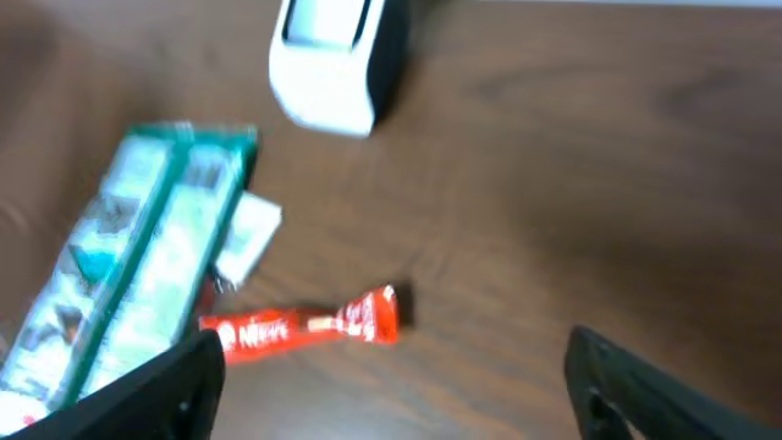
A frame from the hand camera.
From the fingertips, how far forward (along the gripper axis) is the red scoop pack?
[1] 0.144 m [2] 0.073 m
1
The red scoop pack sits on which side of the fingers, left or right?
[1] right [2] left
2
